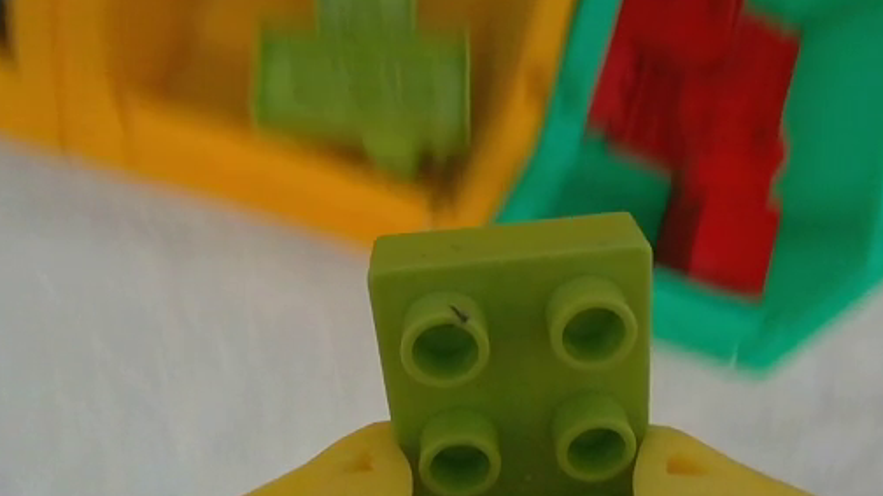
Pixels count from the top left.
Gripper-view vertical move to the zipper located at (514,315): Zipper not visible.
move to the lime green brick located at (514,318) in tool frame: Left by 0.2 centimetres; up by 2.7 centimetres; back by 0.2 centimetres.
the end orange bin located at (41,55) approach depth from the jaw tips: 10.5 centimetres.
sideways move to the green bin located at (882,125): Right by 11.9 centimetres.
